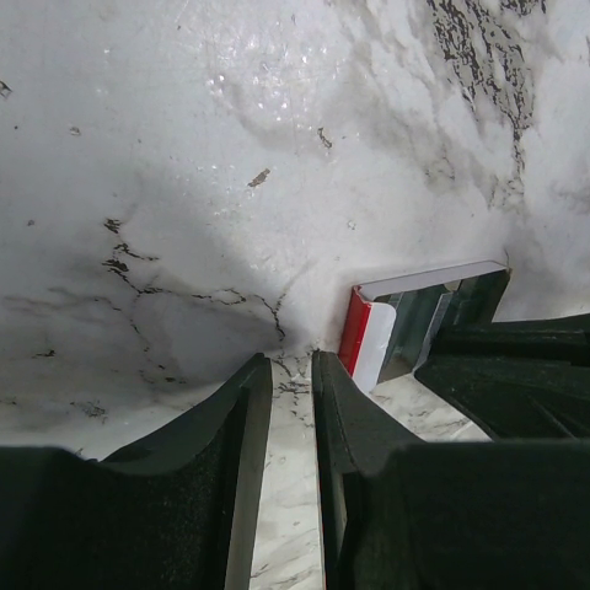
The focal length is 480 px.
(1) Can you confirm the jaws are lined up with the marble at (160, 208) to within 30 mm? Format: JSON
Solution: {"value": false}
